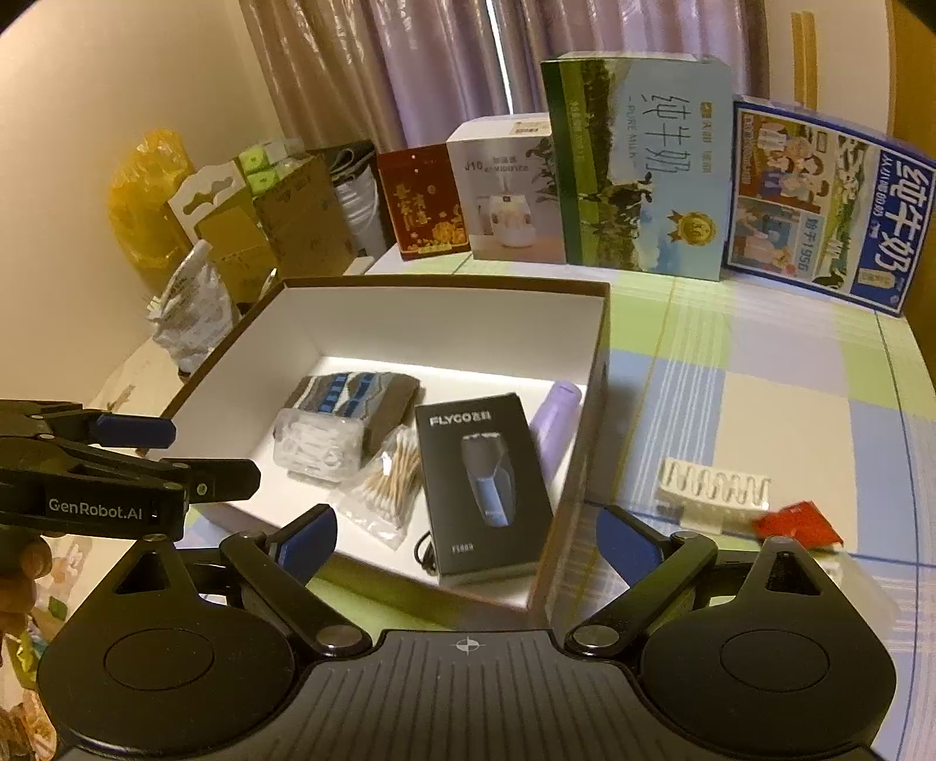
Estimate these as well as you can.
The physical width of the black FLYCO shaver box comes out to 3 in.
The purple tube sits 14 in from the camera.
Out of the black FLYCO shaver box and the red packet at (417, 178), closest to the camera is the black FLYCO shaver box.
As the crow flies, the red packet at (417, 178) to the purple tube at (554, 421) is 15 in.
